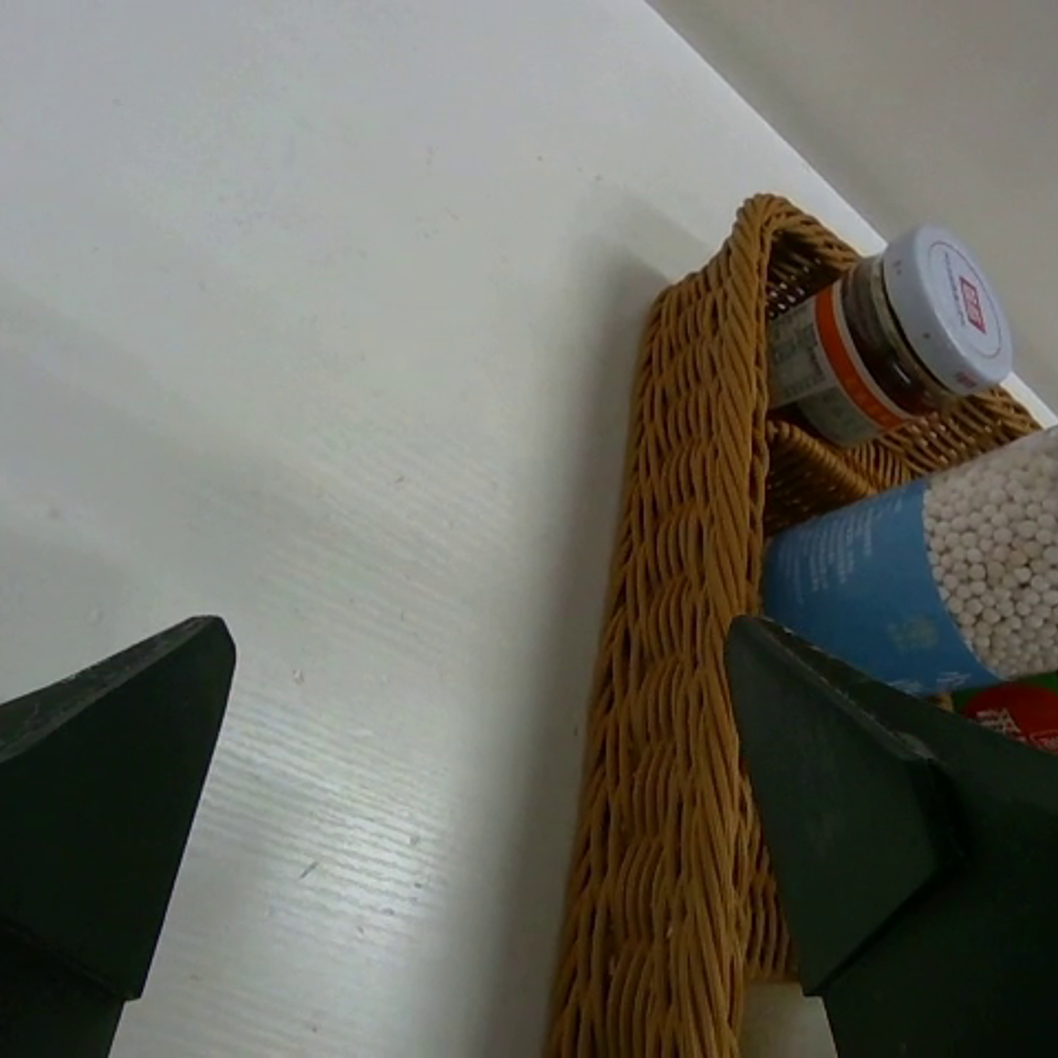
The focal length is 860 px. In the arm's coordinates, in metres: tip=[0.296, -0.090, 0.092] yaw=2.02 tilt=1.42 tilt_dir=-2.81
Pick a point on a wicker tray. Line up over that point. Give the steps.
Wicker tray: pixel (673, 926)
Spot straight below the gripper: (281, 737)
Error right in the image ≈ 0.080 m
Error up in the image ≈ -0.041 m
Image right, in the arm's axes = (cos(yaw), sin(yaw)) = (cos(2.02), sin(2.02)) = (-0.434, 0.901)
Image up, in the arm's axes = (-sin(yaw), cos(yaw)) = (-0.901, -0.434)
Move = error right × image right + error up × image up = 0.080 × (-0.434, 0.901) + (-0.041) × (-0.901, -0.434) = (0.002, 0.090) m
Target = tip + move = (0.296, -0.090) + (0.002, 0.090) = (0.298, 0.000) m
Distance to move = √(0.002² + 0.090²) = 0.090 m
Lined up already (within 0.02 m)? 0.090 ≥ 0.02, so no
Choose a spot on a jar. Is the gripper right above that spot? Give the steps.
Jar: pixel (907, 336)
Spot straight below the gripper: (281, 737)
Error right in the image ≈ 0.158 m
Error up in the image ≈ 0.137 m
Image right, in the arm's axes = (cos(yaw), sin(yaw)) = (cos(2.02), sin(2.02)) = (-0.434, 0.901)
Image up, in the arm's axes = (-sin(yaw), cos(yaw)) = (-0.901, -0.434)
Move = error right × image right + error up × image up = 0.158 × (-0.434, 0.901) + 0.137 × (-0.901, -0.434) = (-0.192, 0.083) m
Target = tip + move = (0.296, -0.090) + (-0.192, 0.083) = (0.104, -0.007) m
Distance to move = √((-0.192)² + 0.083²) = 0.209 m
Lined up (within 0.02 m)? 0.209 ≥ 0.02, so no
